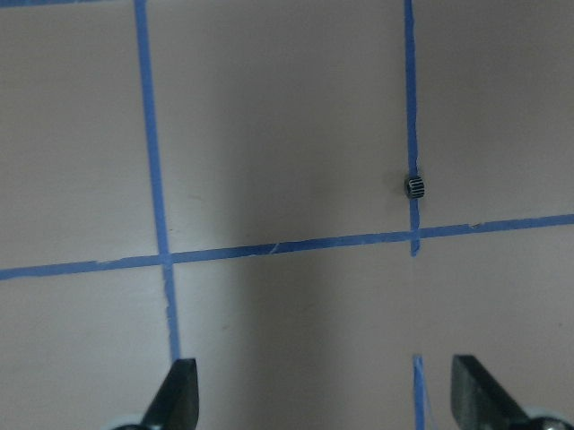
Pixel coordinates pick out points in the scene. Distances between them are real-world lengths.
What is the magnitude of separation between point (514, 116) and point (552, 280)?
0.569ft

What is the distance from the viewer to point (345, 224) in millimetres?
406

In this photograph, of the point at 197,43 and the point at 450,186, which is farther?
the point at 450,186

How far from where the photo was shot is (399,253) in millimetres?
413

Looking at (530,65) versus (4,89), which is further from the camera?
(530,65)

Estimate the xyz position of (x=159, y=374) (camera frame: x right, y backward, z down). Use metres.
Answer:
(-0.128, -0.410, 0.156)

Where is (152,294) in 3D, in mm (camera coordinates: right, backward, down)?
(-131, -401, 75)

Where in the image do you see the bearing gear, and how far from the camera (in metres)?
(413, 186), 0.398 metres

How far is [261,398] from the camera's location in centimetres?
42.0

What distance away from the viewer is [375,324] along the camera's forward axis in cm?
42.0

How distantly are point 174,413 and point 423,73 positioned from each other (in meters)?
0.37

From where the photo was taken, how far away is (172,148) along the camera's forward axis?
1.269ft

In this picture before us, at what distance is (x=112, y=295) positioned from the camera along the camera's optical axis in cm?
39.8

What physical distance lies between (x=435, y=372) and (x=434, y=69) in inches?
11.95

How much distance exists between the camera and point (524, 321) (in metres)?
0.43

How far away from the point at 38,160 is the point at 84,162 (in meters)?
0.04

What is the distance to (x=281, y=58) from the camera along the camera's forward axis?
1.261 ft
